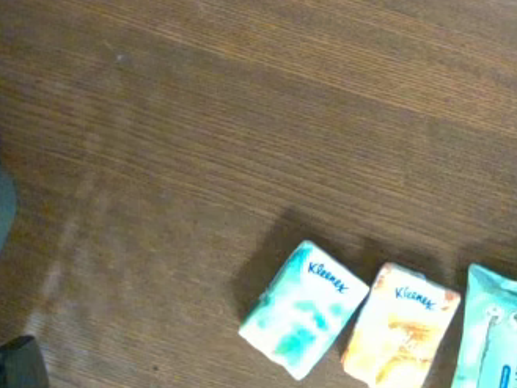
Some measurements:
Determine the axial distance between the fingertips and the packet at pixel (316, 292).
192 millimeters or so.
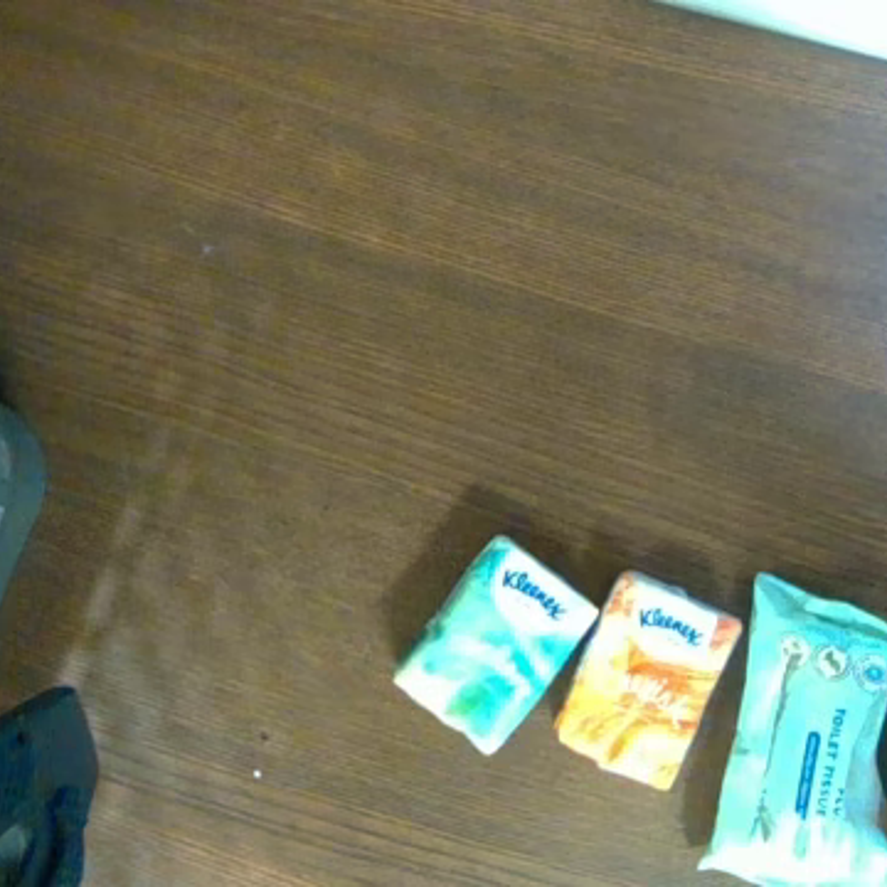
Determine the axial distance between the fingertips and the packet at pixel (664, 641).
189 millimeters or so.
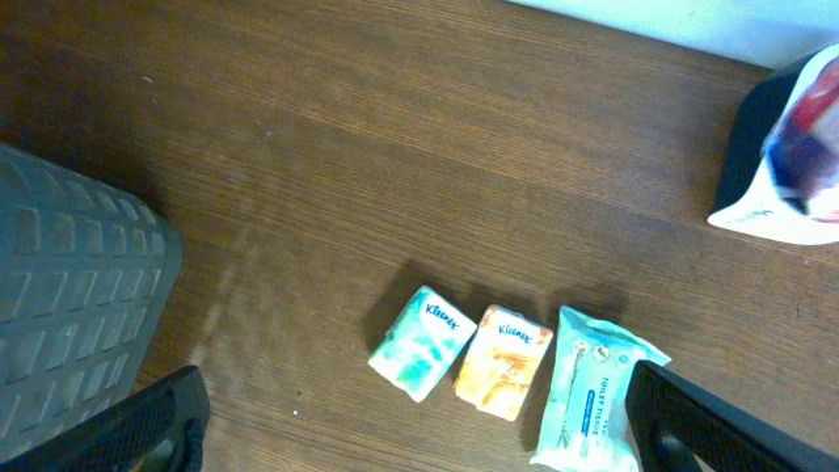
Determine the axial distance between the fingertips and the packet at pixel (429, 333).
191 millimeters or so.
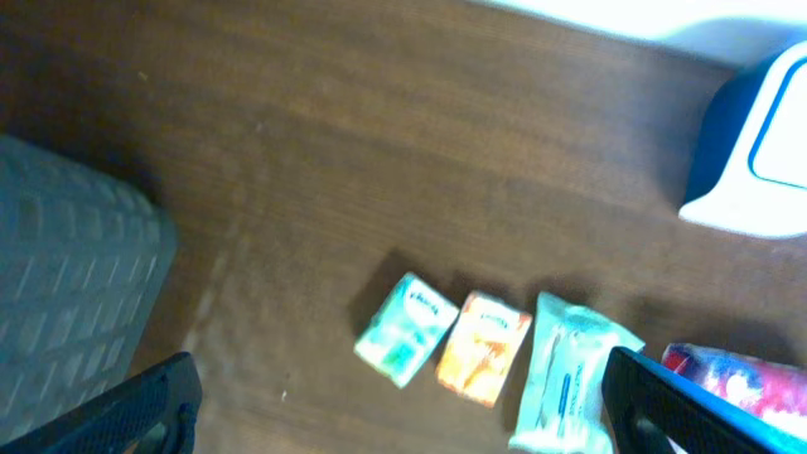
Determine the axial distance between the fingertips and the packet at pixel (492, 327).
190 millimeters or so.
